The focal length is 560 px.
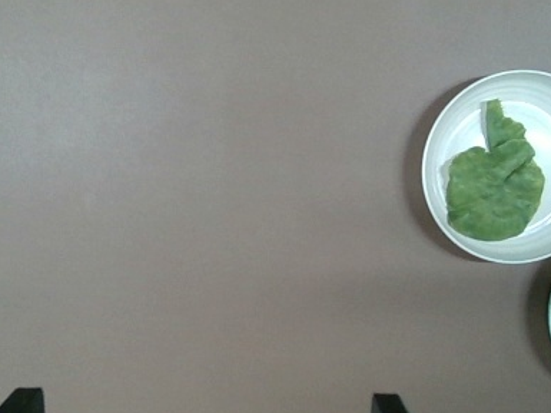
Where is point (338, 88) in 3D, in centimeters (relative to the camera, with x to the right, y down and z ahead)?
(6.5, -12.3, 58.6)

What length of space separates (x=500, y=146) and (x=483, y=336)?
207mm

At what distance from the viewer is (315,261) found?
0.60 meters

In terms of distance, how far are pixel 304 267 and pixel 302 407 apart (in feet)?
0.52

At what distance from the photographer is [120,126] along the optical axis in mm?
576

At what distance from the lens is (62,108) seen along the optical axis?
22.46 inches

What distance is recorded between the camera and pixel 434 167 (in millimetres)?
586

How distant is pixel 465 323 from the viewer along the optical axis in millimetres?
619

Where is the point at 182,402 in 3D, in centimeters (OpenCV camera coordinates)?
(-10.4, 21.7, 60.8)

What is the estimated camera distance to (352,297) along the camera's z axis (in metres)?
0.61

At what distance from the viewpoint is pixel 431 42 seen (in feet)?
1.93

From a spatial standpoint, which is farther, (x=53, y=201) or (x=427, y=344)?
(x=427, y=344)

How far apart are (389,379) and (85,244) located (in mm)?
365

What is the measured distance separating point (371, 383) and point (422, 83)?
1.079 ft

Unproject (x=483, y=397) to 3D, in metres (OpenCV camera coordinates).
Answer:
(0.231, 0.213, 0.628)

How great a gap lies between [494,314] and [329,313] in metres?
0.18

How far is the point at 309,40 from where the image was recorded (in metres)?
0.58

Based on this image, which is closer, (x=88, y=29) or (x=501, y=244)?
(x=88, y=29)

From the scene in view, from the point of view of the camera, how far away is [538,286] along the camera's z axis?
620 millimetres

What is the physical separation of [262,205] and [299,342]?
155 millimetres
